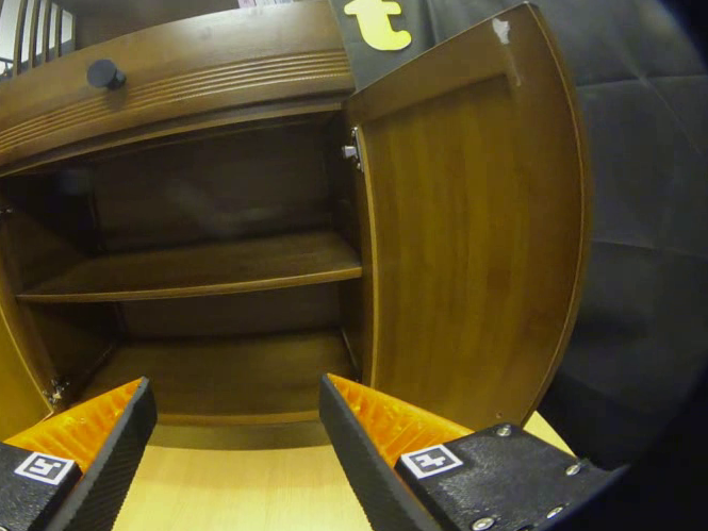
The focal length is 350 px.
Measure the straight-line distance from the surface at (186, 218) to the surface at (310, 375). 42.4cm.
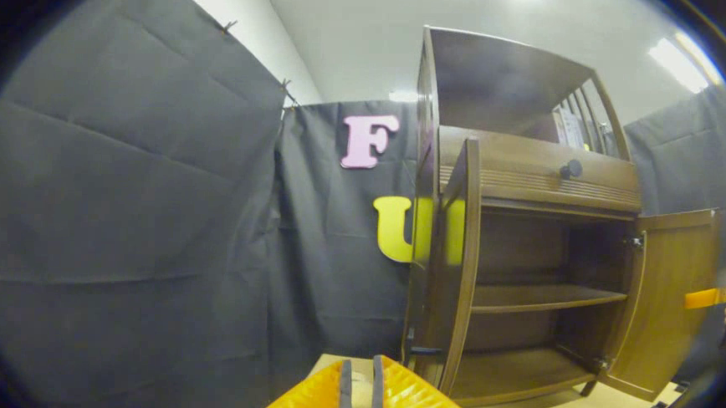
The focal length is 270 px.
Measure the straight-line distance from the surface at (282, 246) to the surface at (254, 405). 94.7cm.
